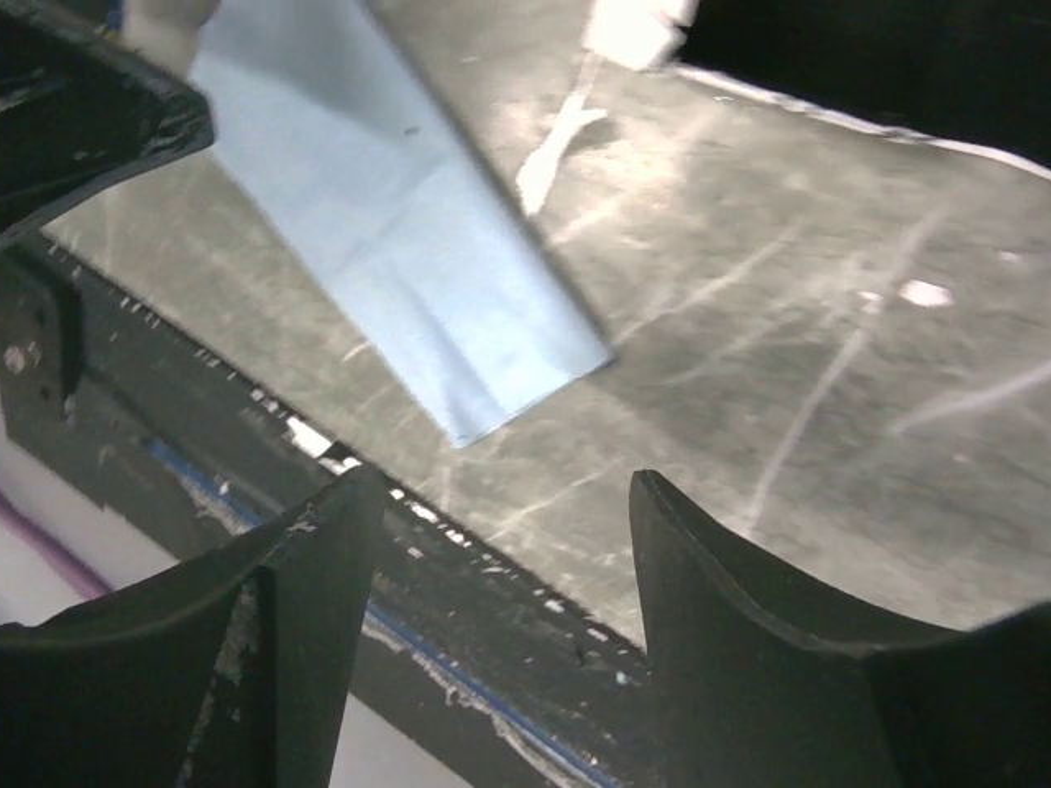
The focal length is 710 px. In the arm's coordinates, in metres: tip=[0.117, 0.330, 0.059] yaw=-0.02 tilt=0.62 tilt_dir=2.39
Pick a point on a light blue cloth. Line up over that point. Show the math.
Light blue cloth: pixel (344, 148)
Going straight down, the gripper lands at: (595, 387)
Gap right in the picture: about -0.073 m
Gap up in the picture: about 0.056 m
Picture right, in the arm's axes = (cos(yaw), sin(yaw)) = (cos(-0.02), sin(-0.02)) = (1.000, -0.020)
Picture up, in the arm's axes = (-sin(yaw), cos(yaw)) = (0.020, 1.000)
Move = gap right * picture right + gap up * picture up = -0.073 * (1.000, -0.020) + 0.056 * (0.020, 1.000) = (-0.072, 0.057) m
Goal = tip + move = (0.117, 0.330) + (-0.072, 0.057) = (0.045, 0.387) m
Distance to move = sqrt((-0.072)^2 + 0.057^2) = 0.092 m
Already lined up (within 0.02 m)? 0.092 >= 0.02, so no
